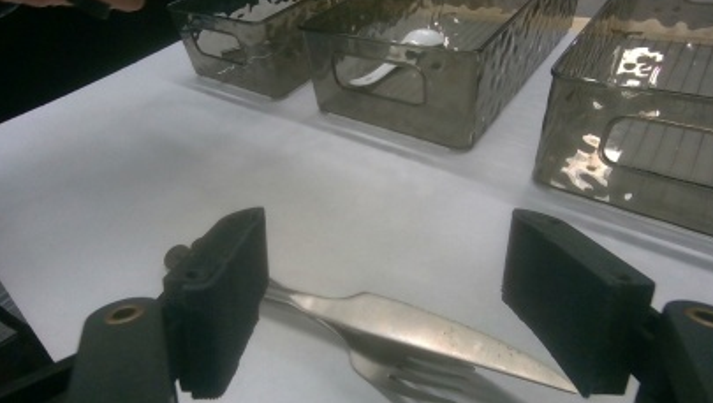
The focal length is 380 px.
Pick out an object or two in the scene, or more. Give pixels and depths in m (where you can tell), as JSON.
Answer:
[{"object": "fork", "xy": [402, 370], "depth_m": 0.177}, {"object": "white plastic spoon", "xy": [421, 39]}, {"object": "metal knife", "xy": [437, 333], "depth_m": 0.188}]

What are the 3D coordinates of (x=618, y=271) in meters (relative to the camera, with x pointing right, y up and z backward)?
(0.049, -0.013, -0.072)

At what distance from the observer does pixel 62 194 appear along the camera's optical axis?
317mm

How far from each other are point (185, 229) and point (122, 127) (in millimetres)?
195

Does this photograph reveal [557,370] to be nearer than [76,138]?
Yes

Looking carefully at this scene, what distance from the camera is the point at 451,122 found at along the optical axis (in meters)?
0.274

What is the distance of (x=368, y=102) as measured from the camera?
31.1 centimetres

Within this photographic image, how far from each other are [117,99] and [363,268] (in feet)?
1.274

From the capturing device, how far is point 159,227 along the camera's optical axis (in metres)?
0.271

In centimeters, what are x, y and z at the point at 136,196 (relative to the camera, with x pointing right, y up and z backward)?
(-17.6, 0.4, -30.3)

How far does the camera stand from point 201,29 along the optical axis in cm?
38.7

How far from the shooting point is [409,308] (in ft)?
0.658

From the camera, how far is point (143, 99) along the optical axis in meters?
0.427

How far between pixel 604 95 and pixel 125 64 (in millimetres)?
632

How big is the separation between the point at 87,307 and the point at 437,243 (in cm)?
21.6

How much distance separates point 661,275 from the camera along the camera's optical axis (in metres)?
0.195

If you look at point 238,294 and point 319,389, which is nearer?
point 238,294

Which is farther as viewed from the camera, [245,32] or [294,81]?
[294,81]
